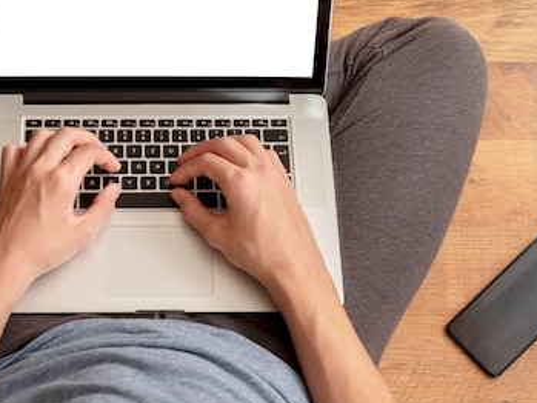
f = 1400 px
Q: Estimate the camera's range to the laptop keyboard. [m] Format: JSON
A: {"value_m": 1.4}
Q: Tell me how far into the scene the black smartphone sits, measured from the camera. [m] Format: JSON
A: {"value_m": 1.6}
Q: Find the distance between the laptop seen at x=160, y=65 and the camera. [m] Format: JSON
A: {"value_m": 1.4}
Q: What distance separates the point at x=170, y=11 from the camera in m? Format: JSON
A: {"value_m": 1.4}
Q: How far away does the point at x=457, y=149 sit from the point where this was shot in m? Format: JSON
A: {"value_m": 1.5}
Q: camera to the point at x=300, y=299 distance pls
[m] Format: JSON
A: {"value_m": 1.3}
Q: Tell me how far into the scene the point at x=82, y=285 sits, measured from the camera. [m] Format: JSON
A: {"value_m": 1.4}
